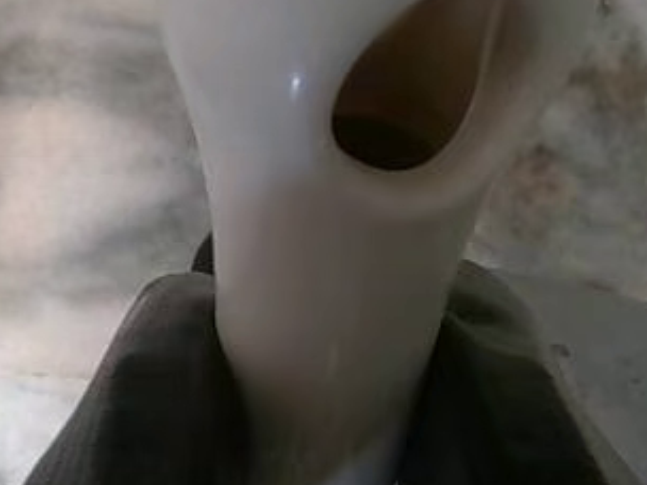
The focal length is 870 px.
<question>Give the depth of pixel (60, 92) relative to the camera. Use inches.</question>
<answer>24.5 inches.</answer>
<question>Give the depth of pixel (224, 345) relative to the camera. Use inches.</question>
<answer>3.1 inches.</answer>
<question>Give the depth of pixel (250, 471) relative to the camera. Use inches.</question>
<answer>3.3 inches.</answer>
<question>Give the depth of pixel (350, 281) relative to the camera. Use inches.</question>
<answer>2.7 inches.</answer>
